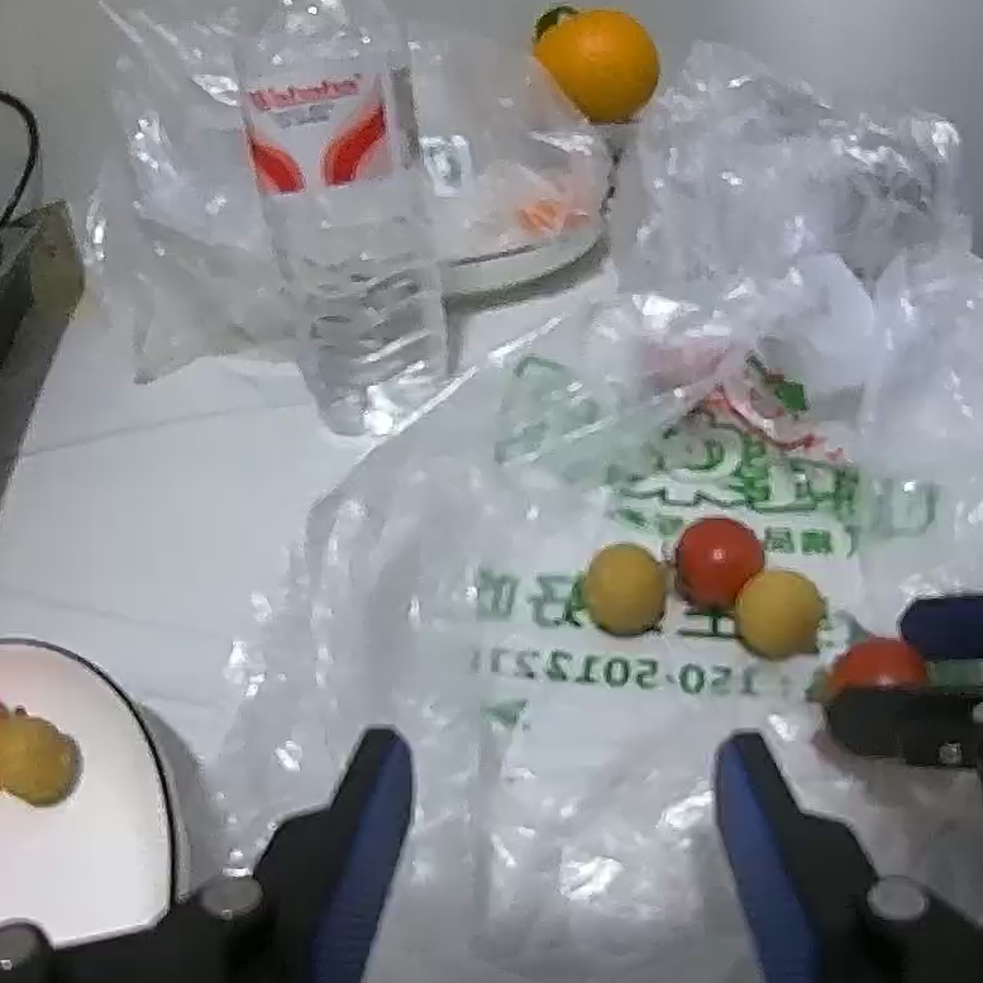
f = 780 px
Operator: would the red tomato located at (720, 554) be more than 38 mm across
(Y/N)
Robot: N
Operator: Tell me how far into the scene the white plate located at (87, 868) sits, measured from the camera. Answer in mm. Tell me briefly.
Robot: The depth is 167 mm.
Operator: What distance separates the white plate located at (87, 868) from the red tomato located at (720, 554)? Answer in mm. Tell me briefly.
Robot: About 200 mm, straight-line.
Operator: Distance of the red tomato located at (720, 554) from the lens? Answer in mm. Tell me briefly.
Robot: The depth is 224 mm.
